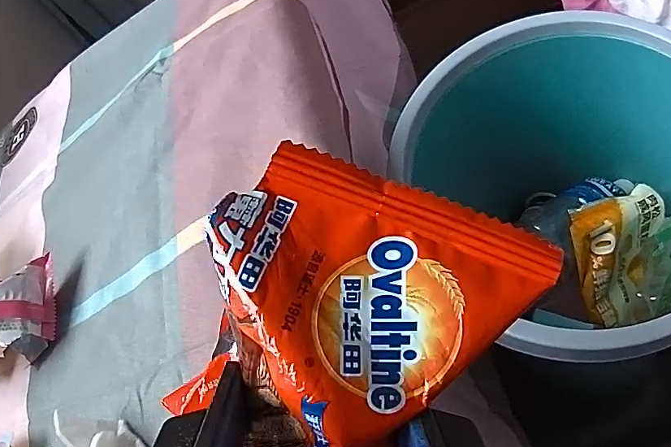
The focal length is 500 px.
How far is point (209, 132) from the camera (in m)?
0.312
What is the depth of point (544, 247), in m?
0.098
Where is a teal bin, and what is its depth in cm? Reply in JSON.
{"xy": [550, 100], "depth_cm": 34.3}
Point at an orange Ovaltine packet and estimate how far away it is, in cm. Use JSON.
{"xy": [365, 290], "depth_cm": 9.8}
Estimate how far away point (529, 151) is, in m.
0.387
